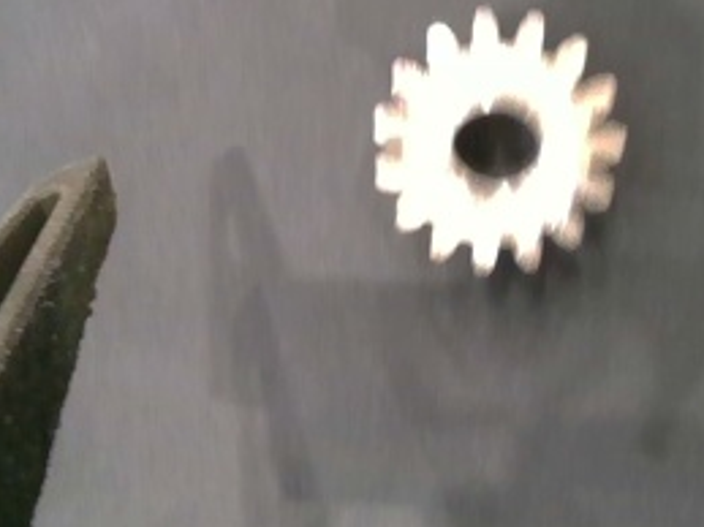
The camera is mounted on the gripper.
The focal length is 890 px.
Query: Could you tell me how far apart the spot at (x=463, y=91) and the spot at (x=360, y=522) really are? Tell me briefly.
Result: approx 3.8 inches
Query: Distance from camera: which is greater, the spot at (x=694, y=509) or the spot at (x=77, y=302)? Answer in a sentence.
Result: The spot at (x=694, y=509) lies farther out.
Query: Give an estimate of the distance between the spot at (x=496, y=175) and the spot at (x=588, y=169). Tell me briefly.
Result: Somewhere around 0.7 inches.
